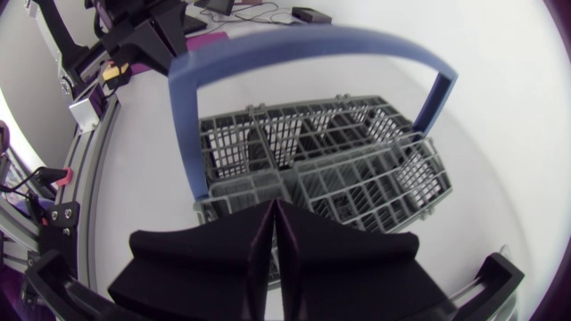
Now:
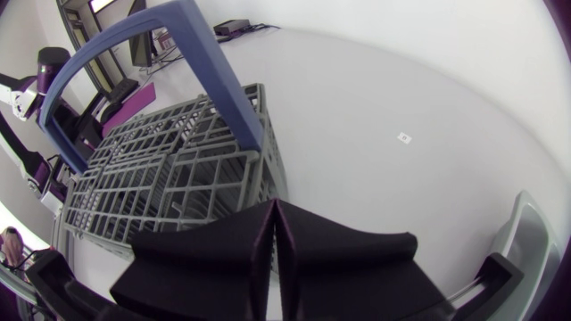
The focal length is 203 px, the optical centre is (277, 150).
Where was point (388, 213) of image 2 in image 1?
[439, 229]
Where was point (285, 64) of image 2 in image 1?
[373, 84]
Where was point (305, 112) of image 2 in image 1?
hidden
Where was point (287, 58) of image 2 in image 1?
[374, 79]
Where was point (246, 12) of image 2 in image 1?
[329, 9]
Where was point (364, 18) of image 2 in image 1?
hidden
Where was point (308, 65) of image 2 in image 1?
[392, 95]
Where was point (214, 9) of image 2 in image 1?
out of view
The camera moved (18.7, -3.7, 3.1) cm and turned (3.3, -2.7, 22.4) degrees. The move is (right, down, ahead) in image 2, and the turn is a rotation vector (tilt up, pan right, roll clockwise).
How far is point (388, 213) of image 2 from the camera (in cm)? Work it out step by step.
Match in image 1: (439, 229)
Lens distortion: too large to triangulate
Depth by eye: about 18.2 cm
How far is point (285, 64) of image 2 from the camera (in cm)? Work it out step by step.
Match in image 1: (373, 84)
Lens distortion: too large to triangulate
Depth by eye: about 46.9 cm
